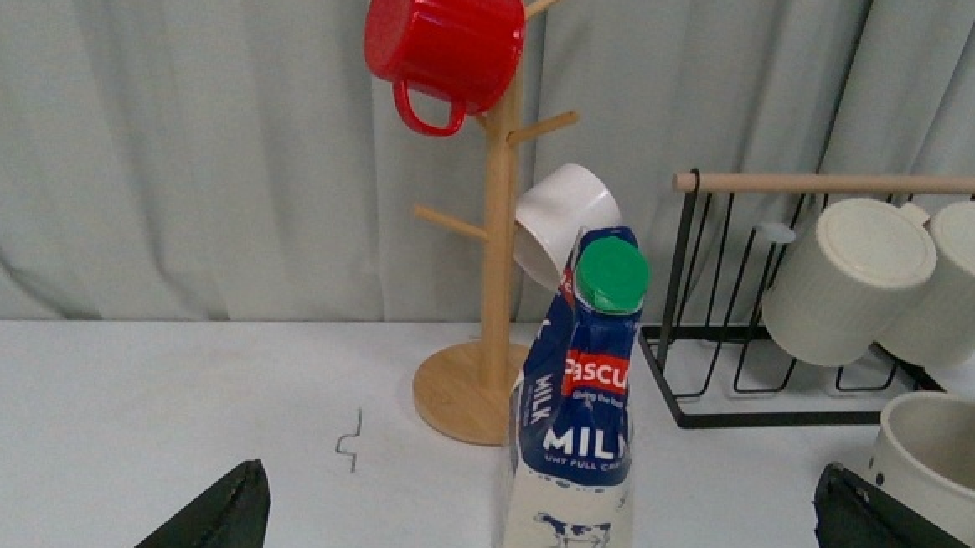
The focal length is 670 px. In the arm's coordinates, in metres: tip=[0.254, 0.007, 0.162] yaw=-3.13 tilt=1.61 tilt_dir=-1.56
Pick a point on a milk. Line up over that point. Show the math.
Milk: pixel (578, 419)
Where the gripper would land: below the image
Error right in the image ≈ 0.048 m
Error up in the image ≈ 0.171 m
Image right, in the arm's axes = (cos(yaw), sin(yaw)) = (cos(-3.13), sin(-3.13)) = (-1.000, -0.012)
Image up, in the arm's axes = (-sin(yaw), cos(yaw)) = (0.012, -1.000)
Move = error right * image right + error up * image up = 0.048 * (-1.000, -0.012) + 0.171 * (0.012, -1.000) = (-0.046, -0.172) m
Goal = tip + move = (0.254, 0.007) + (-0.046, -0.172) = (0.208, -0.165) m
Length of the move = sqrt((-0.046)^2 + (-0.172)^2) = 0.178 m
Lined up before moving (within 0.02 m)? 0.178 >= 0.02, so no
